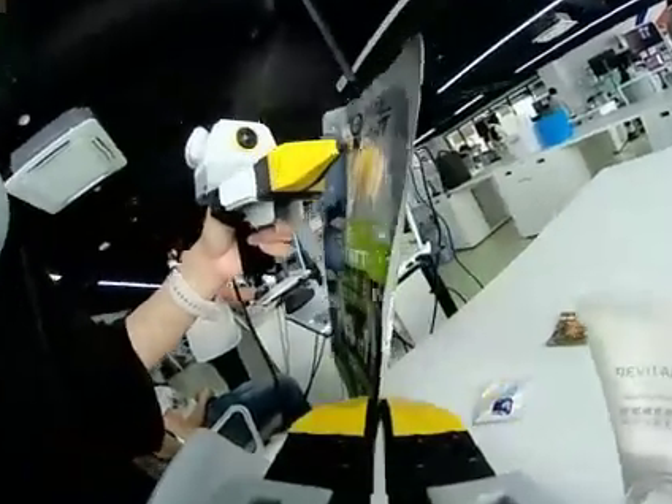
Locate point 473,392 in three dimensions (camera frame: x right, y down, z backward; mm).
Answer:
(158, 168, -348)

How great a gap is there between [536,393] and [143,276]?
211.92 inches

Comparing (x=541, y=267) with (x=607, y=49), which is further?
(x=607, y=49)

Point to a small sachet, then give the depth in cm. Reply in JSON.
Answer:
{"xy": [500, 401], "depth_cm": 30.2}

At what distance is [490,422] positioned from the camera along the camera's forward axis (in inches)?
11.08

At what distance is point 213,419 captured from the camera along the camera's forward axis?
1295 mm

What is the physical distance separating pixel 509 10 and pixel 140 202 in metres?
5.067

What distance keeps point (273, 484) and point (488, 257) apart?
10.741 feet

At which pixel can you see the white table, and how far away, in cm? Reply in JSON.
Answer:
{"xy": [639, 211], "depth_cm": 44.0}

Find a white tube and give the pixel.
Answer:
(666, 401)

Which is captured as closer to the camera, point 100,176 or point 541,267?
point 541,267

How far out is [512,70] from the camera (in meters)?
4.453

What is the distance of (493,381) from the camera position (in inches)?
13.45

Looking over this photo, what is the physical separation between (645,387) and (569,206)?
0.857 metres

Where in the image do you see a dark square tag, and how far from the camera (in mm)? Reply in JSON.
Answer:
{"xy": [568, 332], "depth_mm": 325}

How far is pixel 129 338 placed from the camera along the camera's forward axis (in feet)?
0.968

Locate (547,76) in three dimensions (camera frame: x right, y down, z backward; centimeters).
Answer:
(332.2, -288.6, -407.7)

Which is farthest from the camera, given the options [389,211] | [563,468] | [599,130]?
[599,130]

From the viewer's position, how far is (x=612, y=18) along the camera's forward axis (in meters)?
2.701

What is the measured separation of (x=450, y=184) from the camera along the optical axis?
3.541 metres

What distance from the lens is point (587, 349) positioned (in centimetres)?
27.5
